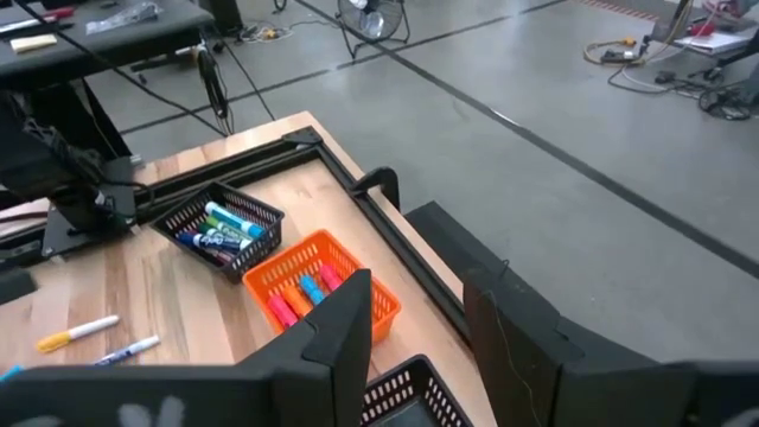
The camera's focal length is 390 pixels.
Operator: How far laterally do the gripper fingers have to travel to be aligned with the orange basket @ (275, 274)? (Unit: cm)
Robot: left by 13.6 centimetres
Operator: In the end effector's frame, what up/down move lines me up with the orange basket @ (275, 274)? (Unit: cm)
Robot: down by 17.2 centimetres
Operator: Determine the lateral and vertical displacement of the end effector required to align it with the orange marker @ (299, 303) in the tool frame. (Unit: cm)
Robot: left by 10.6 centimetres / down by 19.7 centimetres
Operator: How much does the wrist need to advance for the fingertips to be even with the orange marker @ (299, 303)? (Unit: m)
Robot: about 0.285 metres
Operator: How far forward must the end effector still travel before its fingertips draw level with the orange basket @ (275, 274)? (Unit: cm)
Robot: about 30.7 centimetres
